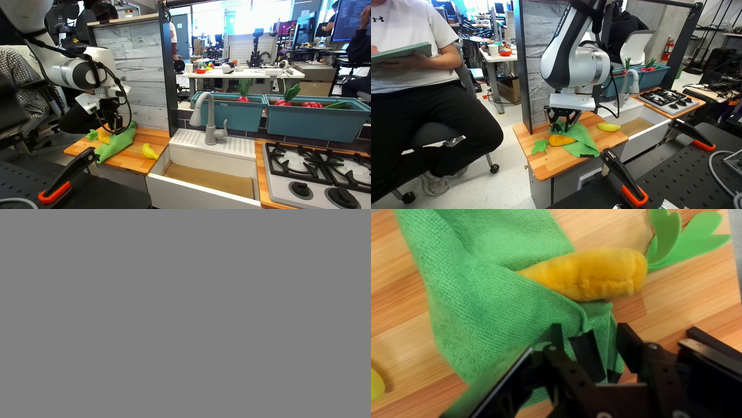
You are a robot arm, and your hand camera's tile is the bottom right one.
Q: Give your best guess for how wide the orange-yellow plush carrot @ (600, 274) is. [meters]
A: 0.037 m or so.
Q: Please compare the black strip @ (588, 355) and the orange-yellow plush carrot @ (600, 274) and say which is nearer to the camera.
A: The orange-yellow plush carrot is in front.
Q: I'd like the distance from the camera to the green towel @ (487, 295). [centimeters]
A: 15.9 cm, roughly.
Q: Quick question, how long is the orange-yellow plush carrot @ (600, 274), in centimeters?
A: I make the orange-yellow plush carrot @ (600, 274) about 8.0 cm.
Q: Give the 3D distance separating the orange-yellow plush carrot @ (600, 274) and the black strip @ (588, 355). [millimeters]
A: ~70 mm
